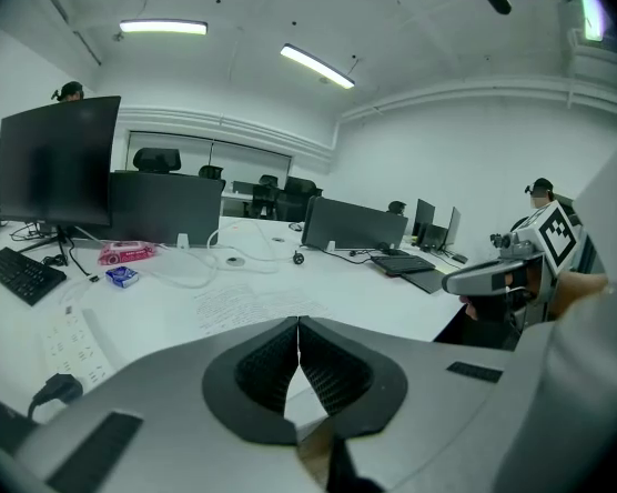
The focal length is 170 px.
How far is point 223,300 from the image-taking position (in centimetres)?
34.8

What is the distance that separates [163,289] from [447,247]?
7.923 feet

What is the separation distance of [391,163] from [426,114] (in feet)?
3.21

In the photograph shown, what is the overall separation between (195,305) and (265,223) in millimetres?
891

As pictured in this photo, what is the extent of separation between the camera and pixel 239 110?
7.589 feet

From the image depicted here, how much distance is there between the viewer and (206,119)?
2.09m

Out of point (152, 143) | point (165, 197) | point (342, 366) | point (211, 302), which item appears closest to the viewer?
point (342, 366)

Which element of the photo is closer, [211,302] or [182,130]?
[211,302]

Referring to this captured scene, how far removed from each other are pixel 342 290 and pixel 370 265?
0.32 metres

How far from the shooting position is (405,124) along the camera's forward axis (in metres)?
2.17

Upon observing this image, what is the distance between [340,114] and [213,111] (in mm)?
2612

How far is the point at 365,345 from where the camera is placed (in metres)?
0.07

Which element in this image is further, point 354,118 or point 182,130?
point 354,118

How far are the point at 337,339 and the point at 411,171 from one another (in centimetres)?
288.2

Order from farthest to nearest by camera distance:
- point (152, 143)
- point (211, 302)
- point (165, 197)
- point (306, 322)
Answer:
point (152, 143) > point (165, 197) > point (211, 302) > point (306, 322)

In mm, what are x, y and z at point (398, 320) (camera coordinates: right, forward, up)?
(246, 414, -202)

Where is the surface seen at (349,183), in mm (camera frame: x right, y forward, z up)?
(839, 3263, 1276)

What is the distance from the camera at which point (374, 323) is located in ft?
1.28

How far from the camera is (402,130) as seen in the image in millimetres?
2239

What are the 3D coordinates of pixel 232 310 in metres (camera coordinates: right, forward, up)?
(-0.160, 0.328, -0.138)

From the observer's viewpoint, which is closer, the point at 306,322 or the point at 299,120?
the point at 306,322

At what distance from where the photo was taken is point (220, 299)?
1.143ft

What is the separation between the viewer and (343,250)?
2.946ft
